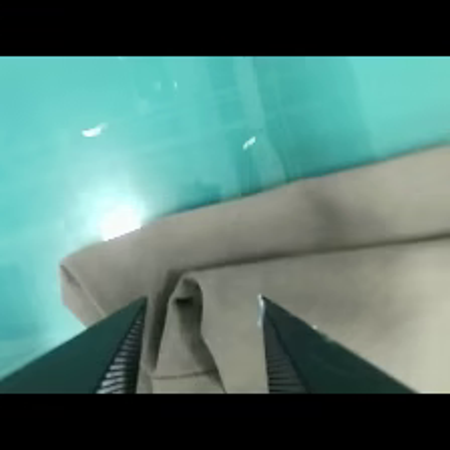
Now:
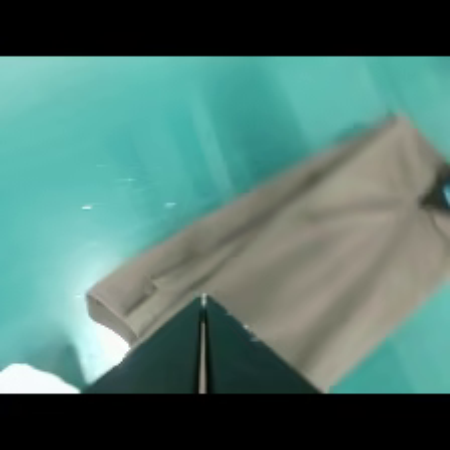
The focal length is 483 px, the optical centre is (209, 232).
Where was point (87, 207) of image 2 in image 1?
[103, 126]
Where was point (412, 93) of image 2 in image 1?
out of view
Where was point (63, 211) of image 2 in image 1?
[60, 129]
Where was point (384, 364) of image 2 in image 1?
out of view
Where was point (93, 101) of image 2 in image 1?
out of view
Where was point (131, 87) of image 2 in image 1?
out of view
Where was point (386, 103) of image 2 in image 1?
out of view
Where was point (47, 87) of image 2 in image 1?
out of view
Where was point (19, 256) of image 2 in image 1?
out of view
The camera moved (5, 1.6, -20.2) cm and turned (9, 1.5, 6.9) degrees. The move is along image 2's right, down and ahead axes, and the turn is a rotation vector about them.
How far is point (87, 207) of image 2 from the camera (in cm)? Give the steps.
Match in image 1: (103, 126)
Lens distortion: small
With the camera's turn undone = (103, 126) rotated by (-9, -1.5, -6.9) degrees = (85, 217)
Shift in y = 217 − 207 = 10 px
Pixels from centre = 217 − 232 = -15 px
Depth = (focal length × move down − pixels from centre × move ahead) / shift = (483 × 1.6 − (-15) × (-20.2)) / 10 = (772.8 − 303) / 10 = 469.8 / 10 = 47.0 cm
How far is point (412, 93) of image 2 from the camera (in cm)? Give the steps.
Match in image 1: out of view, so can't triangulate
Depth by eye ≈ 49.3 cm
